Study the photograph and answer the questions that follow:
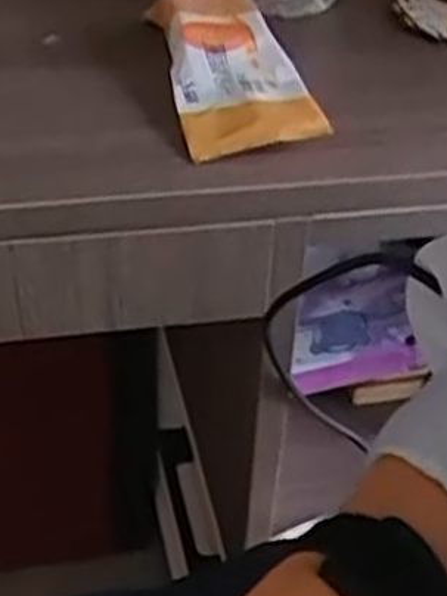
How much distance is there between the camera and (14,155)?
509mm

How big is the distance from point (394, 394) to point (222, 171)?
38.4 centimetres

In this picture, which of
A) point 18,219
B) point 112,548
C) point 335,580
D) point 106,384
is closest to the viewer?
point 335,580

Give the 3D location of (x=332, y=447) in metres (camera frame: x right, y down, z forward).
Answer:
(0.085, 0.117, 0.757)

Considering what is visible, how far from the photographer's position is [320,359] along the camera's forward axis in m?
0.746

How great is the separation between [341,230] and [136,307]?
0.113 metres

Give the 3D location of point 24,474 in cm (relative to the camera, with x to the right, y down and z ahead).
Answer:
(-19.9, 17.5, 97.0)

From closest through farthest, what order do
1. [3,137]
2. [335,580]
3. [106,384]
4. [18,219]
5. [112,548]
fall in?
1. [335,580]
2. [18,219]
3. [3,137]
4. [106,384]
5. [112,548]

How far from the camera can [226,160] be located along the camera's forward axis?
0.495m

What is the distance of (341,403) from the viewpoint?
32.35 inches

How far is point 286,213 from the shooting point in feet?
1.633

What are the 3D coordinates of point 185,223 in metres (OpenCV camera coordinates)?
(-0.019, -0.036, 0.487)

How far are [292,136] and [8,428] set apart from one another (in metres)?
0.505

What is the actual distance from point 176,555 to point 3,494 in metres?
0.205

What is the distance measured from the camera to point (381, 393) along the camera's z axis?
2.674ft

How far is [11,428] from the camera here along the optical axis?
35.69 inches

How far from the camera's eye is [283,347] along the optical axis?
1.772ft

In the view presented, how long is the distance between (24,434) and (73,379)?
92 mm

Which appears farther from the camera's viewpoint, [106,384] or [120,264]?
[106,384]

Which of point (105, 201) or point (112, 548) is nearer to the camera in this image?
point (105, 201)

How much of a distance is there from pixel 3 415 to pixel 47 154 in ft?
1.400

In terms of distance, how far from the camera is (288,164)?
500 millimetres

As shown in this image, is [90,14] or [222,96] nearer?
[222,96]
